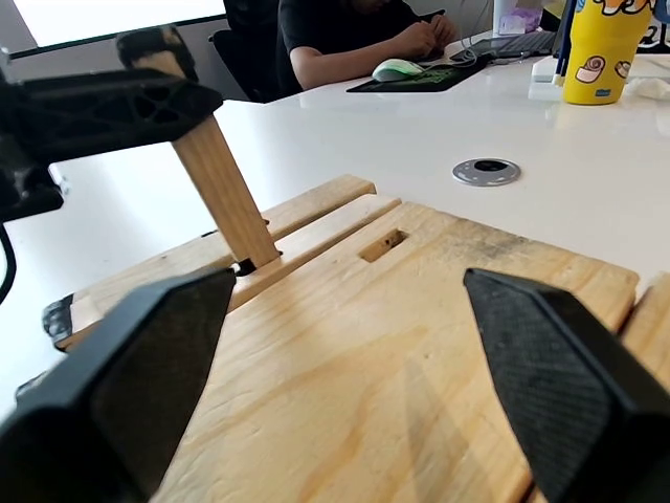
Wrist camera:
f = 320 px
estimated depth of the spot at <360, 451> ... 0.102m.
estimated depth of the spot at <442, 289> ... 0.153m.
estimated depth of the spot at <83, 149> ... 0.119m.
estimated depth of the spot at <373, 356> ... 0.129m.
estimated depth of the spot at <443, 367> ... 0.120m.
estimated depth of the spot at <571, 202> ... 0.239m.
